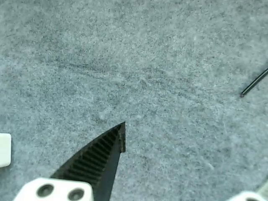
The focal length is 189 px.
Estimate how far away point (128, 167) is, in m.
0.16
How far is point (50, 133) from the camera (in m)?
0.17
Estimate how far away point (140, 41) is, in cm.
17.6
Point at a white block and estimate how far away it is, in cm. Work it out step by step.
Pixel: (4, 148)
Endpoints: (5, 133), (5, 166)
Span in pixels = 166 - 133 = 33 px
True span ~ 2.9 cm
Depth = focal length * true span / span in pixels = 189 * 2.9 / 33 = 16.6 cm
